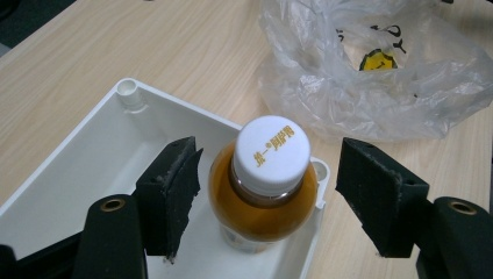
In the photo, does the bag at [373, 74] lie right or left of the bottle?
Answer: right
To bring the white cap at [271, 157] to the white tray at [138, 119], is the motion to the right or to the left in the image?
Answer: left
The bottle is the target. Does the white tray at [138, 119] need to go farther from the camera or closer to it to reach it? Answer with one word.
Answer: closer
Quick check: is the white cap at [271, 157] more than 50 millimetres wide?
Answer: No
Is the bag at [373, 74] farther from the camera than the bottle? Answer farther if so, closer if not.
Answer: farther
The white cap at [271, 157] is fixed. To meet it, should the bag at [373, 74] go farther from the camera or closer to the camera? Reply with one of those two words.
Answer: closer
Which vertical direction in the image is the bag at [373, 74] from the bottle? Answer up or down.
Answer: up
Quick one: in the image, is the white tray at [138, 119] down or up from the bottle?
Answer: up
